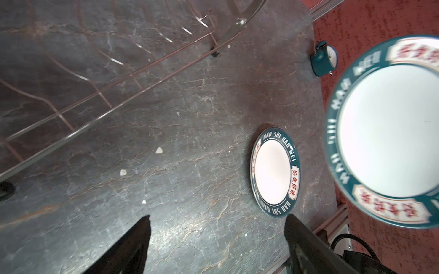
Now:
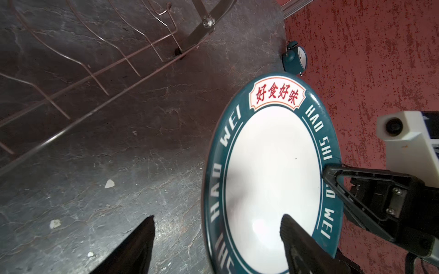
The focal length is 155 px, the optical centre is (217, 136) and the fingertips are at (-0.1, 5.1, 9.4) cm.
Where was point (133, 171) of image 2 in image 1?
[176, 144]
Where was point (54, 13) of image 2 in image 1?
[130, 22]
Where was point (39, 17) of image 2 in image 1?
[121, 25]
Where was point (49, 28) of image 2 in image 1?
[126, 33]
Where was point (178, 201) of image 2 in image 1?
[210, 176]
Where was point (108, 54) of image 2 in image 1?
[162, 52]
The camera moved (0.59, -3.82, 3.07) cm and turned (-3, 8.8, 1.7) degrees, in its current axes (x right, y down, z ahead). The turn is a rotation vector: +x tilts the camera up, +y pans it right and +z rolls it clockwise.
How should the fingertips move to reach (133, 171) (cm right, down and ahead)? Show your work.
Match in image 1: (176, 144)
Lens distortion: small
Without the rotation = (176, 144) rotated by (3, -8.8, -1.7) degrees = (149, 138)
Parallax in y = 138 - 171 = -33 px
Pixels from centre = 138 - 136 = 2 px
Depth = (focal length · move down - pixels from centre · move ahead) / parallax = (155 · (-3.82) - 2 · 3.07) / (-33) = (-592.1 - 6.14) / (-33) = -598.24 / (-33) = 18.1 cm
Right of the camera ≈ -9.8 cm
Down from the camera ≈ 3.9 cm
From the fingertips = (right, down, depth) - fingertips = (-9.8, 3.9, 18.1) - (-0.1, 5.1, 9.4) = (-9.7, -1.2, 8.7) cm
Between the fingers? no
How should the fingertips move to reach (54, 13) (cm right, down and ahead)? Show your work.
Match in image 1: (130, 22)
Lens distortion: small
Without the rotation = (130, 22) rotated by (3, -8.8, -1.7) degrees = (86, -2)
Parallax in x = 86 - 54 = 32 px
Pixels from centre = 86 - 217 = -131 px
Depth = (focal length · move right - pixels from centre · move ahead) / parallax = (155 · 0.59 - (-131) · 3.07) / 32 = (91.45 - (-402.17)) / 32 = 493.62 / 32 = 15.4 cm
Right of the camera ≈ -16.3 cm
Down from the camera ≈ -11.5 cm
From the fingertips = (right, down, depth) - fingertips = (-16.3, -11.5, 15.4) - (-0.1, 5.1, 9.4) = (-16.2, -16.6, 6.0) cm
Between the fingers? no
